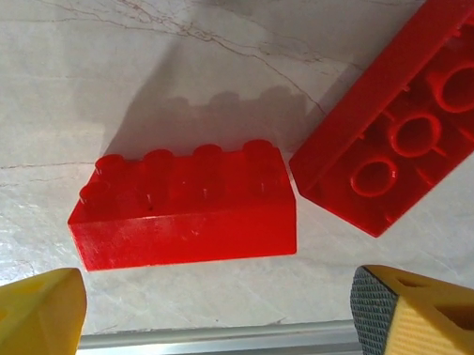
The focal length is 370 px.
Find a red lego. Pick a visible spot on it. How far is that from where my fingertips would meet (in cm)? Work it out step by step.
Where the fingertips would meet: pixel (219, 287), depth ≈ 9.3 cm
Red lego: pixel (437, 92), depth ≈ 9.3 cm
Ahead = object depth - fingertip depth = 9.3 - 9.3 = 0.0 cm
Right of the fingertips ≈ 5.5 cm
Down from the fingertips ≈ -4.9 cm
Straight-line distance = sqrt(ahead^2 + right^2 + down^2) = sqrt(0.0^2 + 5.5^2 + (-4.9)^2) = 7.4 cm
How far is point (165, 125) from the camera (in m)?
0.122
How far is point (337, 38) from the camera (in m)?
0.109
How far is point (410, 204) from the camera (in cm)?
10.8
